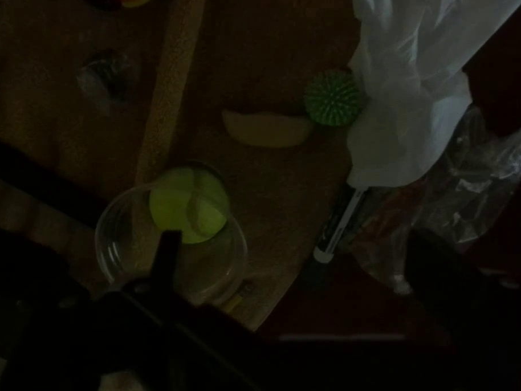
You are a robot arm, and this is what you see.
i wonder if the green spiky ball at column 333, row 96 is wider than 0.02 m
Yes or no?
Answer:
yes
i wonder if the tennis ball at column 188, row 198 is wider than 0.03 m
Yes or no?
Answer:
yes
